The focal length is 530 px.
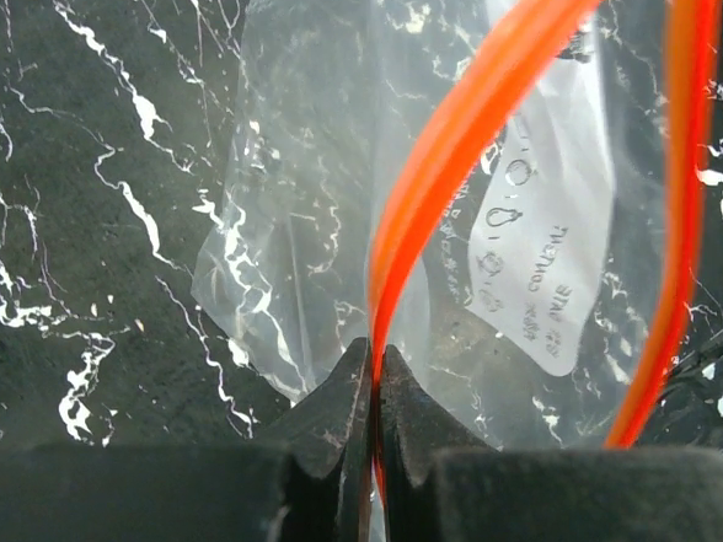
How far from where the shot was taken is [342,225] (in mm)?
357

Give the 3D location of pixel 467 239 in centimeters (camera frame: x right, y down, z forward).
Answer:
(7.4, -2.2, 36.7)

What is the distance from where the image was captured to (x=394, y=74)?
1.198 ft

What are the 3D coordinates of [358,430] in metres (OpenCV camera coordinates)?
(0.000, 0.025, 0.083)

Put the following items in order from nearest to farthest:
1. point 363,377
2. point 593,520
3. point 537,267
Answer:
point 593,520 < point 363,377 < point 537,267

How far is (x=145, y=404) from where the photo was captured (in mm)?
335

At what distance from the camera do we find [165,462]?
34 millimetres

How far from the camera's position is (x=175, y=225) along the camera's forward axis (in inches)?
13.47

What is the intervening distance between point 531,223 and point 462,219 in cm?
5.1

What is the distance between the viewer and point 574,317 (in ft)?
1.237

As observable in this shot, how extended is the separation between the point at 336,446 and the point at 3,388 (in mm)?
331

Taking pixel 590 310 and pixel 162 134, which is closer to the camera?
pixel 162 134

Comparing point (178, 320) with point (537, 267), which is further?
point (537, 267)

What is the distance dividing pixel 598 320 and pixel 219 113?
0.981 ft

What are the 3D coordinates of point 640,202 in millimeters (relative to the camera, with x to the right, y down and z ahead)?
(208, -51, 387)

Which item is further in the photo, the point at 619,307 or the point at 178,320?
the point at 619,307

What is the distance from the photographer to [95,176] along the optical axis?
13.26 inches

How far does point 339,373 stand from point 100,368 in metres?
0.272

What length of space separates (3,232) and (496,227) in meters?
0.314

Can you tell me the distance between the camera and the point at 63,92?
0.336 metres

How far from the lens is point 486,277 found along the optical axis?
0.368 metres

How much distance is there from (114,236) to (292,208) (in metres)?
0.111

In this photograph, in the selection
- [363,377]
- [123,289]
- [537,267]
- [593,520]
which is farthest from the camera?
[537,267]
